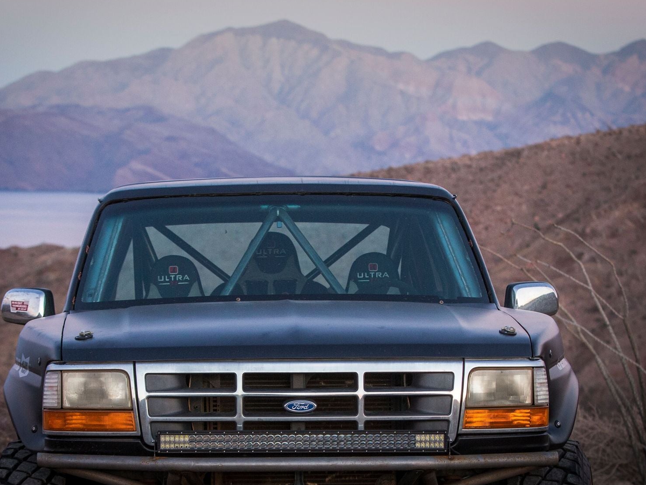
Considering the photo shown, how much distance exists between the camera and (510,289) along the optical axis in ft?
28.3

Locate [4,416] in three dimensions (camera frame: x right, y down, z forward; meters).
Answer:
(-3.80, 2.07, 23.28)

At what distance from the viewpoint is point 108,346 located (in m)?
6.76

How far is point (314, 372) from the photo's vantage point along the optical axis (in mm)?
6537

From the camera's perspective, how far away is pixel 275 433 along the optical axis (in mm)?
6473

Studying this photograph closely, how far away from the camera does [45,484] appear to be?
7.05 meters

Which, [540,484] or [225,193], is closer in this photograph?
[540,484]

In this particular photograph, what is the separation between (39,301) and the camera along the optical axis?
8570 mm

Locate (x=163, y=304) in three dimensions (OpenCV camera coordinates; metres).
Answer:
(-0.67, 0.26, 8.22)

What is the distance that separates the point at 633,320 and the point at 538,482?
43.2 metres

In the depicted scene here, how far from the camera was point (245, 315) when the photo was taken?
7.47 metres

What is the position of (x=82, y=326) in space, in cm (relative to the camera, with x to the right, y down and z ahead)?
(-92, 32, 749)

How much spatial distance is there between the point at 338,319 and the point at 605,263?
183 feet

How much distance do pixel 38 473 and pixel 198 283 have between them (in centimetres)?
195

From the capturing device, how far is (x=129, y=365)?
6653 mm

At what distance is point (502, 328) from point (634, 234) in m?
62.9

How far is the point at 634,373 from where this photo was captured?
4223cm

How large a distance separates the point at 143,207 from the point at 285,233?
679mm

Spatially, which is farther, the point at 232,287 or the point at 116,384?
the point at 232,287

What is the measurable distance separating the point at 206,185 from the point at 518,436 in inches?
111

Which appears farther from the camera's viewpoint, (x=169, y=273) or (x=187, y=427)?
(x=169, y=273)
